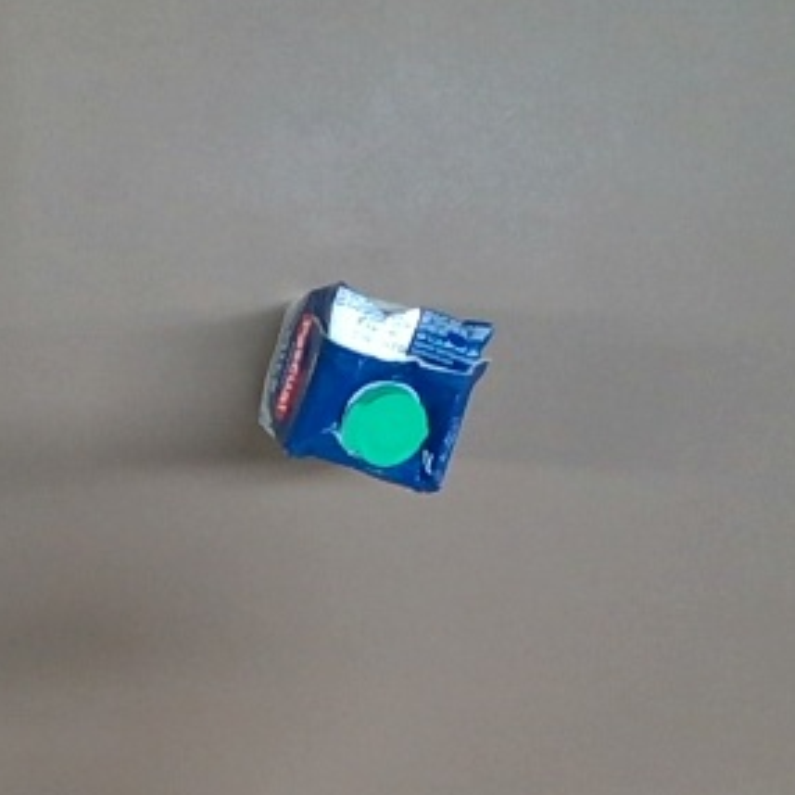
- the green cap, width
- My estimate is 34 millimeters.
